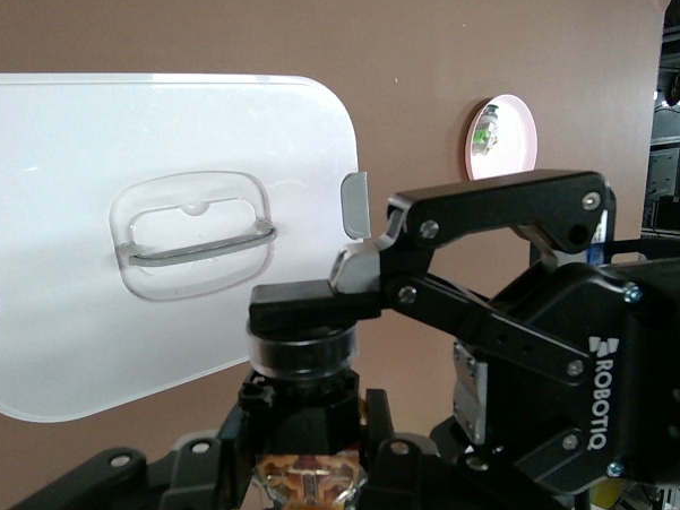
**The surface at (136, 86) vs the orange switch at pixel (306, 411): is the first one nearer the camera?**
Nope.

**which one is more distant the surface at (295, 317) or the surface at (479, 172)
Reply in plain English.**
The surface at (479, 172), I'd say.

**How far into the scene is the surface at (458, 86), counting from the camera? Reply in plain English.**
That's 27.3 in.

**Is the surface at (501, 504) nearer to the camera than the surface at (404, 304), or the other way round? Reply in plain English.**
The surface at (501, 504) is in front.

